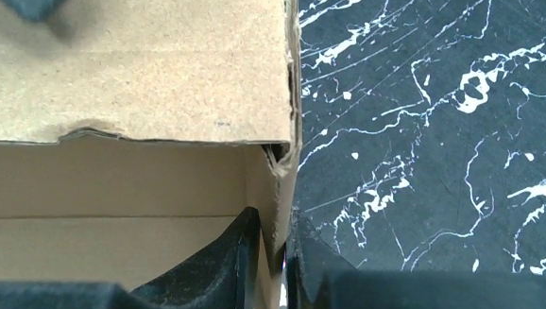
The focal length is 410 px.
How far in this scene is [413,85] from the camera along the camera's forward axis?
0.997ft

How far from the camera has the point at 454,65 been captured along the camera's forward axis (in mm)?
314

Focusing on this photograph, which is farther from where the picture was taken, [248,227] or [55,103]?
[248,227]

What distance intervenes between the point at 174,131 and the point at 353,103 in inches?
9.43

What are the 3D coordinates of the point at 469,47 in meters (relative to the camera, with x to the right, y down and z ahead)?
(0.157, -0.086, 0.323)

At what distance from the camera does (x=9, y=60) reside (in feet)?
0.247

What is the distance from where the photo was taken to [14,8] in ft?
0.221

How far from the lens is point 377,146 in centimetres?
28.0

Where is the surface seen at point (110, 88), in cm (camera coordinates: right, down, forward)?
(-2.8, -1.1, 7.3)

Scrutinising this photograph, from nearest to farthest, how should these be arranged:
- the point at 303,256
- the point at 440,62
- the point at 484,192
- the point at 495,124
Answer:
the point at 303,256
the point at 484,192
the point at 495,124
the point at 440,62

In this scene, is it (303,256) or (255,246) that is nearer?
(303,256)

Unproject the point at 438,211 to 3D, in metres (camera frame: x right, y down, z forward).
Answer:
(0.108, 0.037, 0.260)

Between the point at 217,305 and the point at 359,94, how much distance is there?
254mm

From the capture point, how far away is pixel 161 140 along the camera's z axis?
2.79 inches

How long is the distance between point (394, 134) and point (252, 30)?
22.5 cm

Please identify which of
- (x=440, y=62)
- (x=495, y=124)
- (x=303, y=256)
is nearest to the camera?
(x=303, y=256)

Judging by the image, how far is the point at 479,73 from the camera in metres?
0.312

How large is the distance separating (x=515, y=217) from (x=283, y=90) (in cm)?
24.9

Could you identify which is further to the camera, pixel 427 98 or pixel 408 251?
pixel 427 98

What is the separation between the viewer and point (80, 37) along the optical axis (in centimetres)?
7.7

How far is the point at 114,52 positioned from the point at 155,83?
0.010m

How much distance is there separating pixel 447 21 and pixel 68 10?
0.324 m

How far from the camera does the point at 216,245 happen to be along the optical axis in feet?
0.344
